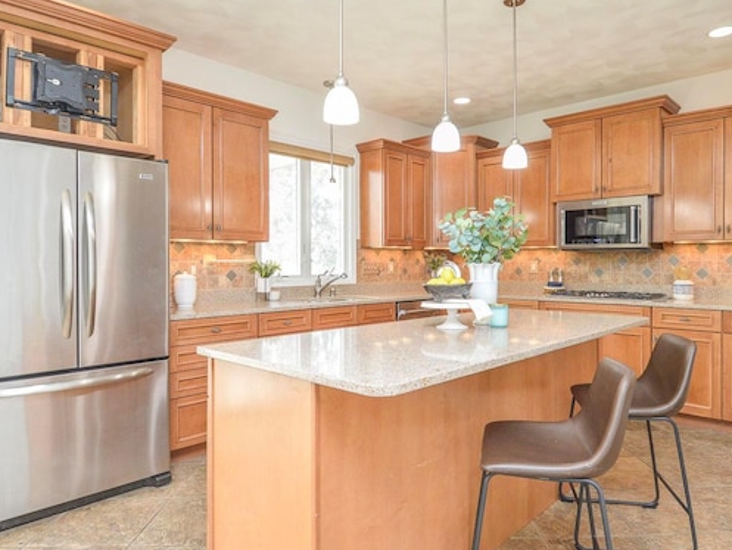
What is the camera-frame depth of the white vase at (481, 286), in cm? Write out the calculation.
Edges: (489, 262), (489, 304)
Real span parallel to the image plane: about 20.3 cm
Span in pixels = 304 - 262 = 42 px
Focal length: about 520 px
Distance from the camera = focal length * real span / span in pixels = 520 * 20.3 / 42 = 251.3 cm
